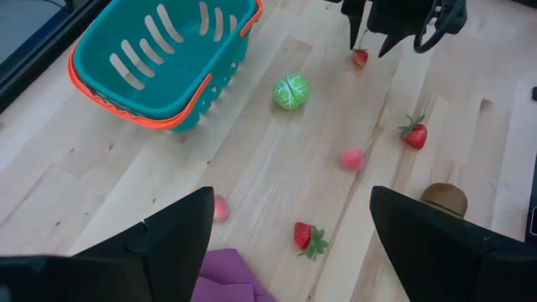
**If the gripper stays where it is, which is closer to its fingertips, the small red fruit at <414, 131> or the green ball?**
The green ball.

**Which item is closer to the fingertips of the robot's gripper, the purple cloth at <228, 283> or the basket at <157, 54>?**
The purple cloth.

